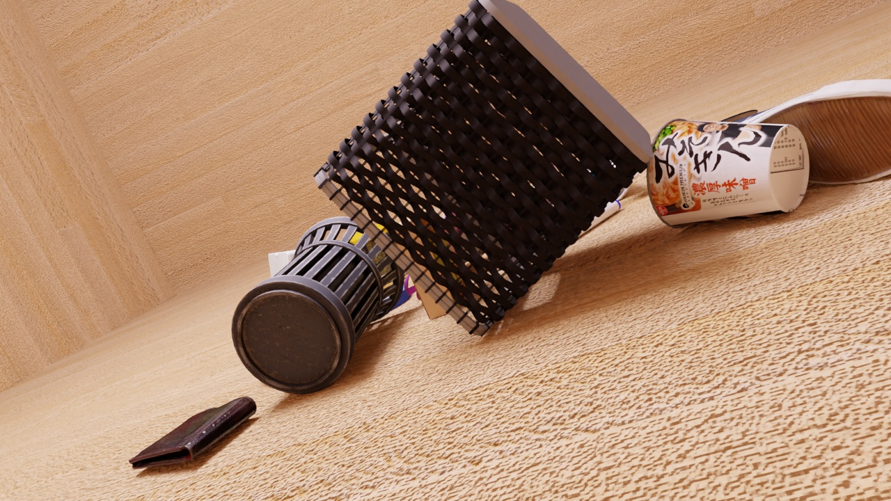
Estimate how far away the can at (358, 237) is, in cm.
119.7
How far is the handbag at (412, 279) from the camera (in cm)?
96.0
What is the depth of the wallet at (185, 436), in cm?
71.7
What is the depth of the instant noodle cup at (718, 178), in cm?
67.5
